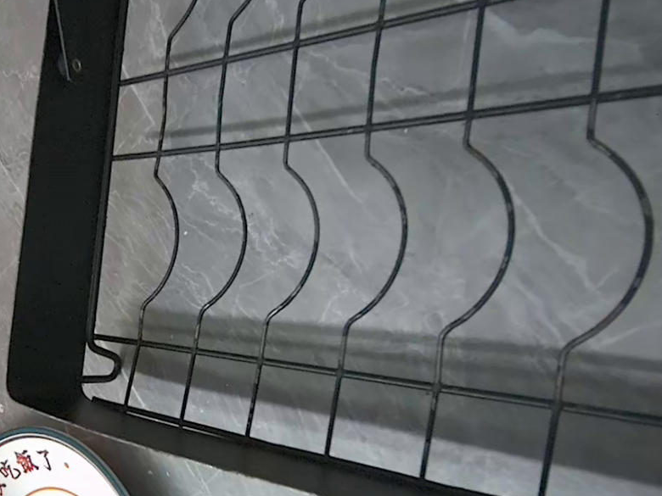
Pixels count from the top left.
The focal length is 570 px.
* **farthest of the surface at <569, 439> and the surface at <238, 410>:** The surface at <238, 410>.
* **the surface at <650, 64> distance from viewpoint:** 23.2 cm.
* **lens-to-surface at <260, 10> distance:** 29.4 cm.
